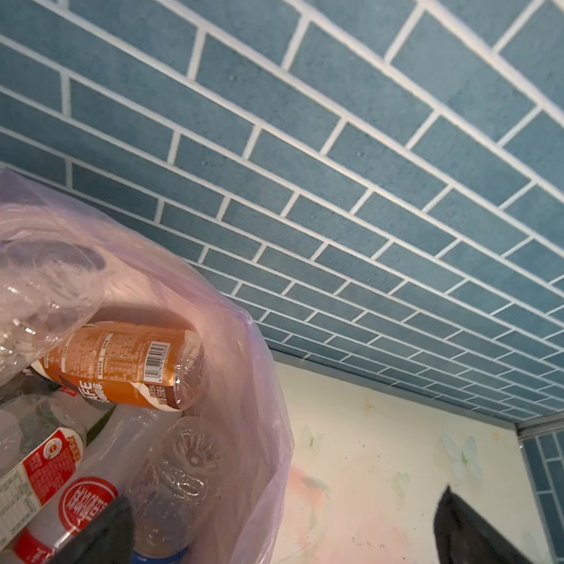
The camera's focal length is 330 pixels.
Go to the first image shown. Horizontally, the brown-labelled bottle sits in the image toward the left.
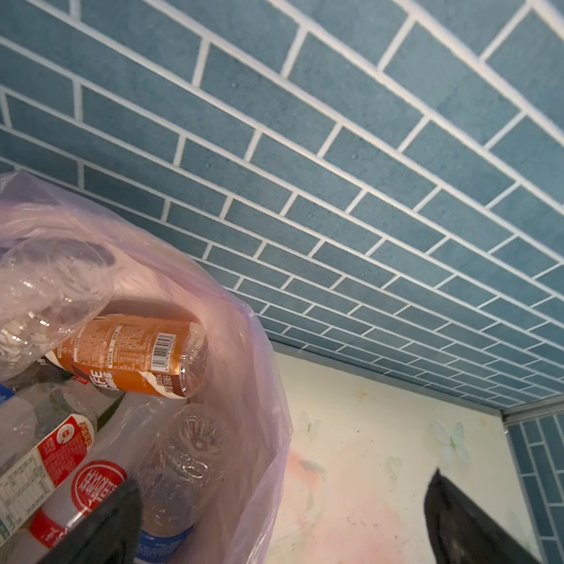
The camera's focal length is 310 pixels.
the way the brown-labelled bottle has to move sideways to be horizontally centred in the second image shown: right.
